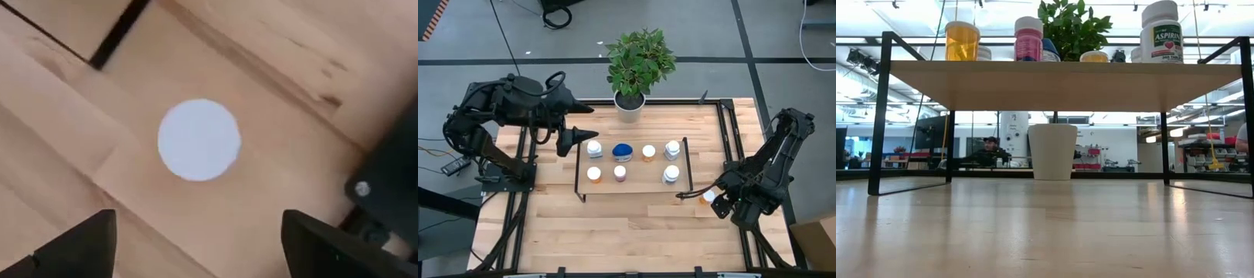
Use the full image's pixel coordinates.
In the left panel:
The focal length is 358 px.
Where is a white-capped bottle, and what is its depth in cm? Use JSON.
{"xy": [197, 139], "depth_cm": 19.3}
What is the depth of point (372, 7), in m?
0.245
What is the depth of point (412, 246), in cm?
23.7
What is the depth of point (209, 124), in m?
0.192
